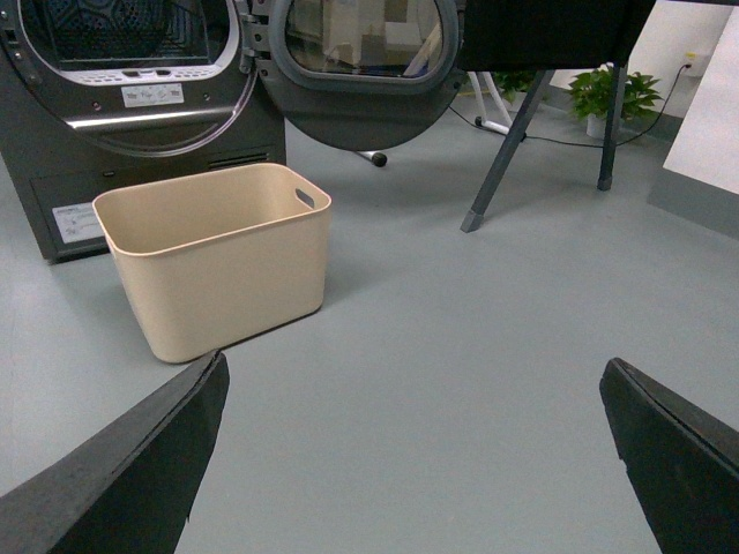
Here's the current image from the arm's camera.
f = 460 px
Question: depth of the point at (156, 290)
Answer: 725 millimetres.

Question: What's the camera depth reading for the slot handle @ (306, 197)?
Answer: 1002 millimetres.

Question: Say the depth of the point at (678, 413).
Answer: 80 millimetres.

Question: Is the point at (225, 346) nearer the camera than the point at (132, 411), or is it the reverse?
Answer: The point at (132, 411).

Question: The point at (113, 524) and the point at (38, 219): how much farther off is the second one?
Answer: 927 millimetres.

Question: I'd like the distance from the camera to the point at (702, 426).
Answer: 77 millimetres.

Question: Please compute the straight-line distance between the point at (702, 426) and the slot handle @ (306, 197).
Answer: 968 millimetres.

